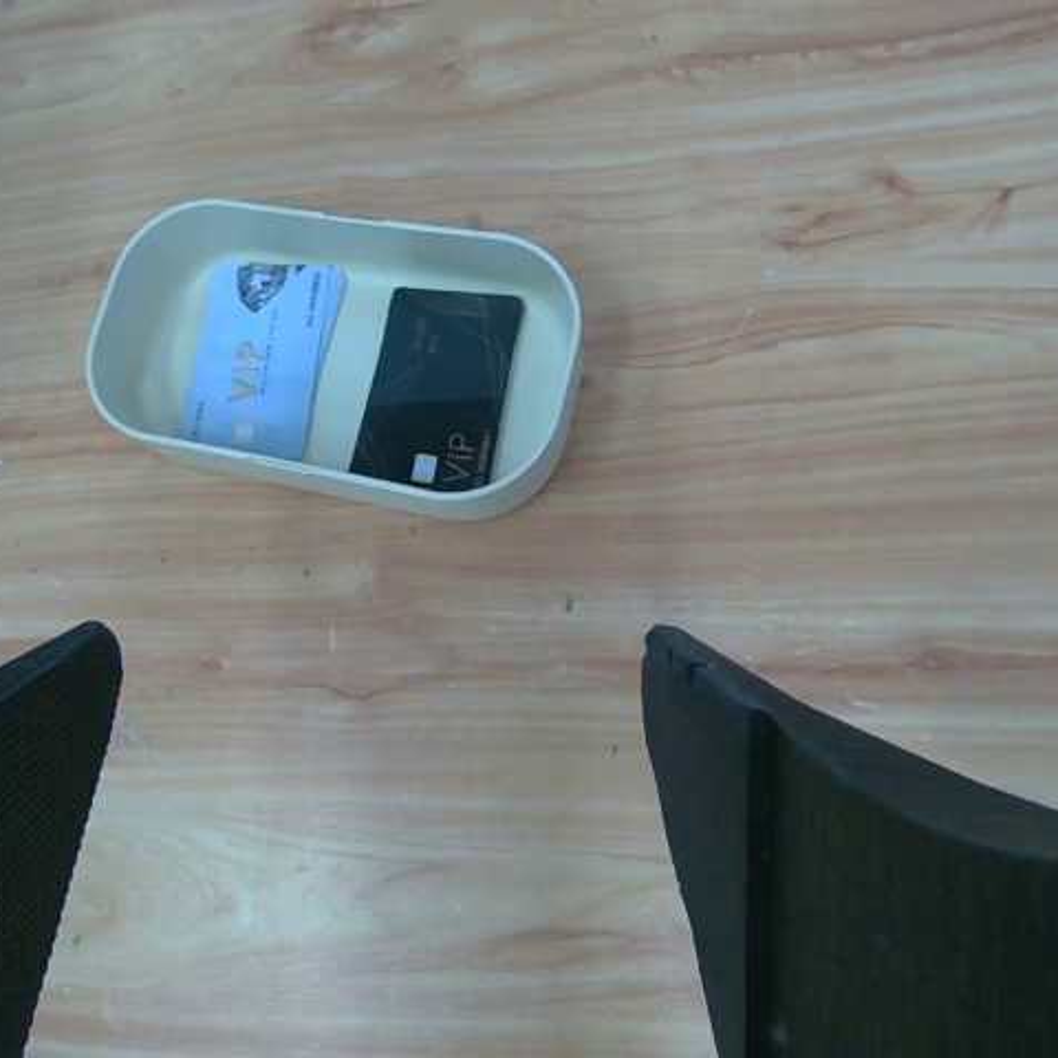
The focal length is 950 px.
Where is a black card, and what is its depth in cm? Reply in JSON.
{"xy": [439, 386], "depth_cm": 37.5}
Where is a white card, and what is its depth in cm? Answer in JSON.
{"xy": [265, 358], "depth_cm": 39.5}
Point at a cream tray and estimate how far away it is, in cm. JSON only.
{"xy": [115, 329], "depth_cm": 38.5}
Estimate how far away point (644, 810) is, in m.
0.328
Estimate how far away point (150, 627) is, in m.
0.387
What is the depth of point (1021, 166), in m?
0.352
